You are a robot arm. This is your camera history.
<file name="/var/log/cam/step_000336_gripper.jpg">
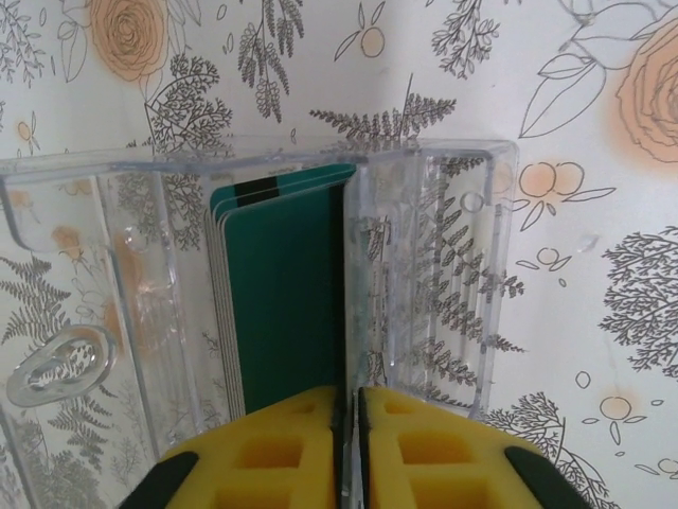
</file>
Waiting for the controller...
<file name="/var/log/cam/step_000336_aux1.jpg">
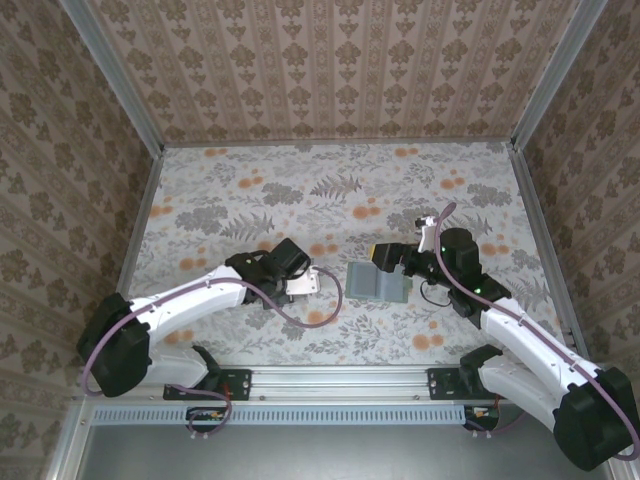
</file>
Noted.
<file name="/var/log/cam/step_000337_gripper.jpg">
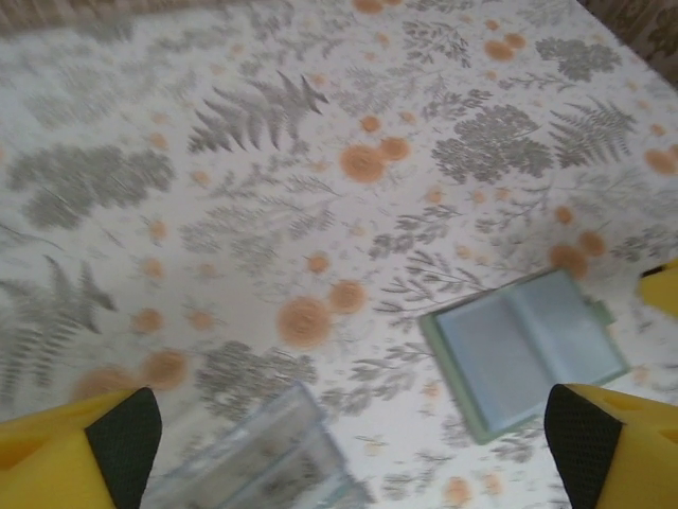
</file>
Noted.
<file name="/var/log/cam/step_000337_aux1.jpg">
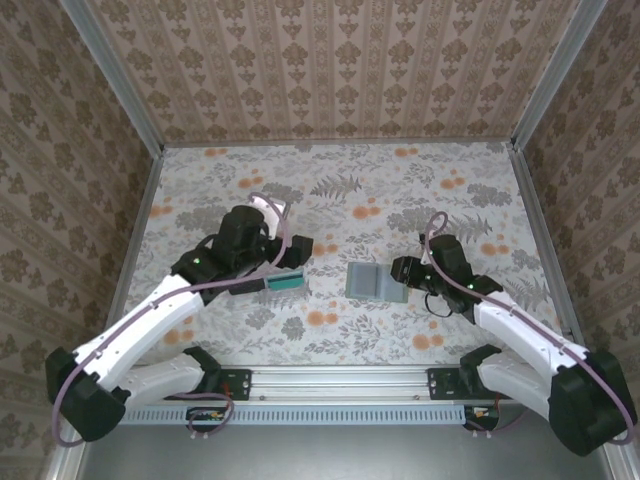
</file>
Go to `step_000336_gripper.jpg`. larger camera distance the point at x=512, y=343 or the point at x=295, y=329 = The point at x=512, y=343
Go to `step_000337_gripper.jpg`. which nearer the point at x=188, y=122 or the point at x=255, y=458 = The point at x=255, y=458
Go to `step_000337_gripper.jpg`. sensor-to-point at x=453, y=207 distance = 40 cm
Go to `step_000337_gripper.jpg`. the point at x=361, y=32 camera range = 51 cm
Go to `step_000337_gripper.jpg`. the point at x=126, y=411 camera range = 8 cm
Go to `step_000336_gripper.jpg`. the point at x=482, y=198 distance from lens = 13 cm
